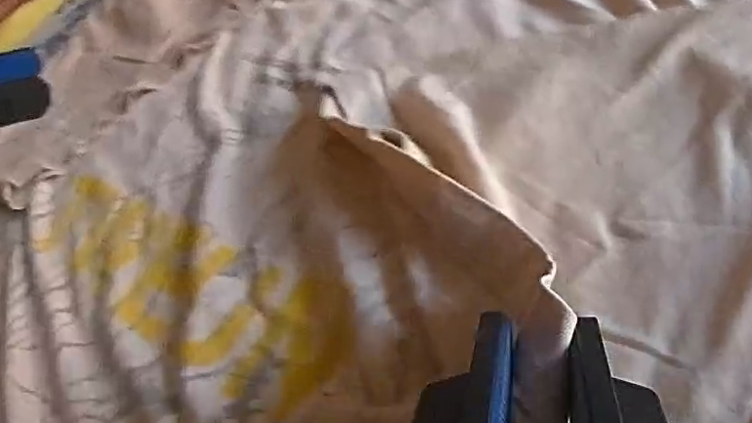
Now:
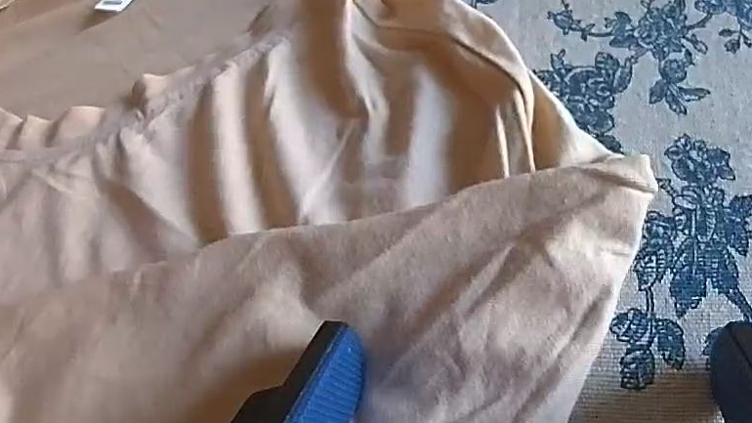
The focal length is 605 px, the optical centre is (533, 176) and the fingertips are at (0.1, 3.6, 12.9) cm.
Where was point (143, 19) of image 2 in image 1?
out of view
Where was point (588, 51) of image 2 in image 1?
out of view
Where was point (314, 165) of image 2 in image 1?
out of view
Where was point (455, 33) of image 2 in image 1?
out of view
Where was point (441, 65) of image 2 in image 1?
out of view
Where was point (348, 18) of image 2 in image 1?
out of view
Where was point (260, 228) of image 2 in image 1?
[664, 9]
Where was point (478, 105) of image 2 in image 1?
out of view
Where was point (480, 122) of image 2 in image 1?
out of view
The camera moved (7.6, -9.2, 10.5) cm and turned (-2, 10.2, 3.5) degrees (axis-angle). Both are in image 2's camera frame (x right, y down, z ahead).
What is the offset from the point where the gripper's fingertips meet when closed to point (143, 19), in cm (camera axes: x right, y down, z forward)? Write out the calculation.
In image 1: out of view, so can't triangulate
Estimated depth ≈ 20.5 cm
Right of the camera ≈ -16.1 cm
Down from the camera ≈ -6.5 cm
From the fingertips = (right, down, depth) - fingertips = (-16.1, -6.5, 20.5) - (0.1, 3.6, 12.9) = (-16.2, -10.1, 7.6) cm
Would the fingertips close on that exact spot? no
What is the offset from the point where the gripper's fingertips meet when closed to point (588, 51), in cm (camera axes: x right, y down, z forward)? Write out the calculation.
In image 1: out of view, so can't triangulate
Estimated depth ≈ 18.6 cm
Right of the camera = (x - centre x) · depth / focal length = (588 - 533) · 18.6 / 605 = 1.7 cm
Down from the camera = (y - centre y) · depth / focal length = (51 - 176) · 18.6 / 605 = -3.8 cm
From the fingertips = (right, down, depth) - fingertips = (1.7, -3.8, 18.6) - (0.1, 3.6, 12.9) = (1.6, -7.4, 5.7) cm
Would the fingertips close on that exact spot? no
